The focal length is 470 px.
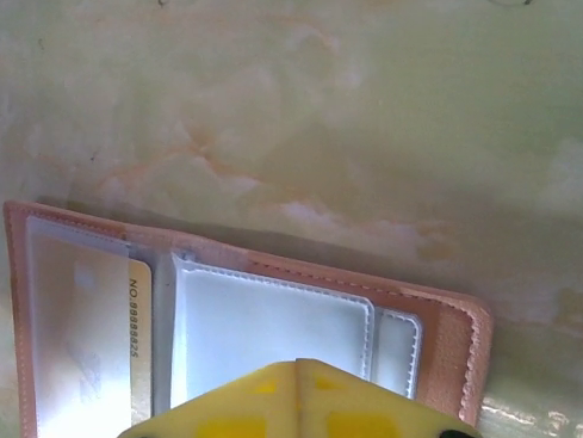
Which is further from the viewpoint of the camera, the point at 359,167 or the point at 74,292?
the point at 74,292

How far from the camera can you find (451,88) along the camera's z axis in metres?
0.095

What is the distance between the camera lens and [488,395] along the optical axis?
4.05 inches

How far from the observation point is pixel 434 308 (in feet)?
0.340

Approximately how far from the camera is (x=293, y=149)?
114 millimetres

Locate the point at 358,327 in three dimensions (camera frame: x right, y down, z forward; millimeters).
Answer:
(16, 25, 109)

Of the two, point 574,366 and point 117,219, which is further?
point 117,219

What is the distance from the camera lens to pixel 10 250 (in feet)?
0.545

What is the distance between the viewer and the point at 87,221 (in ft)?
0.473

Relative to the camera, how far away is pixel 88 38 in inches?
5.48

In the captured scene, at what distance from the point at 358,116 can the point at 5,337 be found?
0.171 meters

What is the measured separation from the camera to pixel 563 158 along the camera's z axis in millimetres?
88

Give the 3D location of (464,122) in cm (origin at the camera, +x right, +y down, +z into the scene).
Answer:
(3.6, -2.0, 9.5)

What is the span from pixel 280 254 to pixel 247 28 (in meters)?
0.058

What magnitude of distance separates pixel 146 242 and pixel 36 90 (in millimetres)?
70

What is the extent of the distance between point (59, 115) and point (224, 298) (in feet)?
0.282

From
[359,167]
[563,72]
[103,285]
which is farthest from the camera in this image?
[103,285]

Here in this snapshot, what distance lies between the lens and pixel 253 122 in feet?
0.387

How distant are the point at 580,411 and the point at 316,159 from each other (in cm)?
7.6

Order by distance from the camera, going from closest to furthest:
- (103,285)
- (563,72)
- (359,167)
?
1. (563,72)
2. (359,167)
3. (103,285)

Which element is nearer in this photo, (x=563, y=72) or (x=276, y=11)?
(x=563, y=72)

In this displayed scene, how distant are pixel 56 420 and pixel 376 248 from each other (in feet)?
0.453

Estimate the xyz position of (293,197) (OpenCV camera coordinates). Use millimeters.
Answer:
(1, -5, 116)
